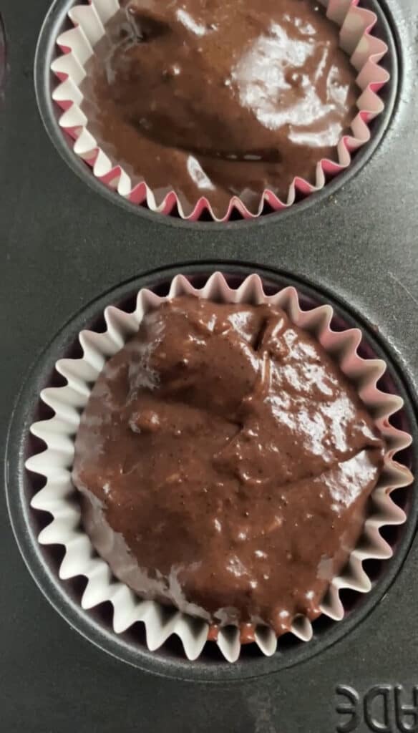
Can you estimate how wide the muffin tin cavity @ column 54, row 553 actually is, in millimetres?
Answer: 71 mm
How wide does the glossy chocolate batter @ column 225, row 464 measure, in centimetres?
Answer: 5.6 cm
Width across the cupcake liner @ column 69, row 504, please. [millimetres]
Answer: 65 mm
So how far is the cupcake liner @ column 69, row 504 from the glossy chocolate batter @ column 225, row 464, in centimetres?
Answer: 3.1 cm
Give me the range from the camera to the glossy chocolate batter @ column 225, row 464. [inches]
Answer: 7.6 in
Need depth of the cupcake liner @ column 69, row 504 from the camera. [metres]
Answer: 0.207 m
